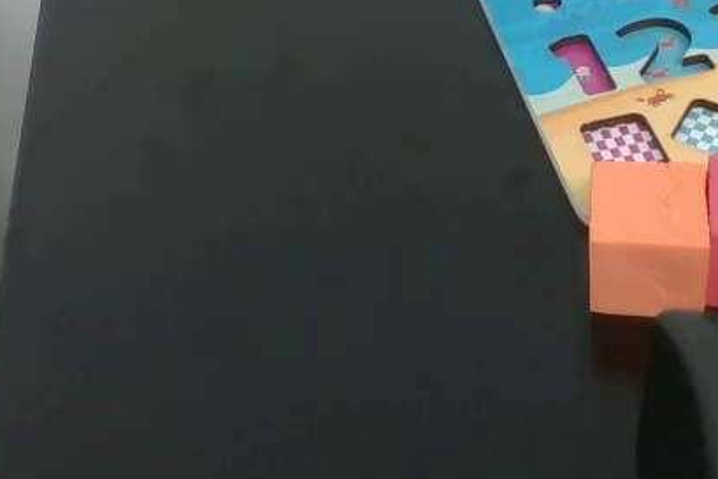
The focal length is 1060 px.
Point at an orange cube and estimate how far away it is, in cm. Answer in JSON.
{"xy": [646, 206], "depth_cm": 32.4}
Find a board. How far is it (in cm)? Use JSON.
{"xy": [646, 27], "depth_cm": 43.3}
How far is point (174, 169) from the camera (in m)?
0.412
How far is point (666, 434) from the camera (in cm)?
10.6
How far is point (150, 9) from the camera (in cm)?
50.5
